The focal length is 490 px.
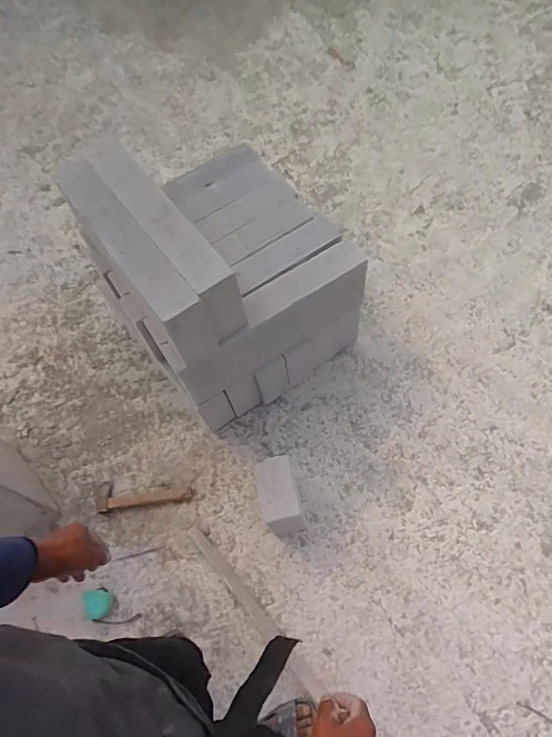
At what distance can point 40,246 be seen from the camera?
2261mm

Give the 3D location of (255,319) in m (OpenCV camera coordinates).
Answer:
(-0.053, -0.126, 1.335)

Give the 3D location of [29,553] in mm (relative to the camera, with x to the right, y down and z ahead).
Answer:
(-300, 226, 581)

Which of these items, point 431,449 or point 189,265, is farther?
point 431,449

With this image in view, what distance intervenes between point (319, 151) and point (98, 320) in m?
1.326

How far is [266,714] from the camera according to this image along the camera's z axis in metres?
1.174

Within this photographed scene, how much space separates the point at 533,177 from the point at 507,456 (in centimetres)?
129.5

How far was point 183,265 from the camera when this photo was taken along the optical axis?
117.5cm

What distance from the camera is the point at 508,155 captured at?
7.168 feet

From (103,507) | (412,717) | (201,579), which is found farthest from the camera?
(103,507)

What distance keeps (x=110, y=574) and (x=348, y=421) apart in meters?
0.890

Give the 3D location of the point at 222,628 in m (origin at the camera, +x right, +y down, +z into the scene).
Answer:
(-0.155, 0.747, 1.329)

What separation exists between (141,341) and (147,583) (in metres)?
0.912

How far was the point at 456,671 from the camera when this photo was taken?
119.9cm

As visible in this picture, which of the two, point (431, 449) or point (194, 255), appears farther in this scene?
point (431, 449)

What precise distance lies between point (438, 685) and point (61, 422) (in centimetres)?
147.3

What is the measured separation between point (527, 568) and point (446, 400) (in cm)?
56.7

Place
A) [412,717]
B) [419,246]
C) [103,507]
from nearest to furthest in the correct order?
[412,717], [103,507], [419,246]

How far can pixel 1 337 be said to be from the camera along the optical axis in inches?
80.70

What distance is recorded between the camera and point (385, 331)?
5.814ft

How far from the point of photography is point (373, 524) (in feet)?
4.676

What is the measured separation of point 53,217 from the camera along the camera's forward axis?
7.942 feet

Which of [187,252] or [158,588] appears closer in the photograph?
[187,252]
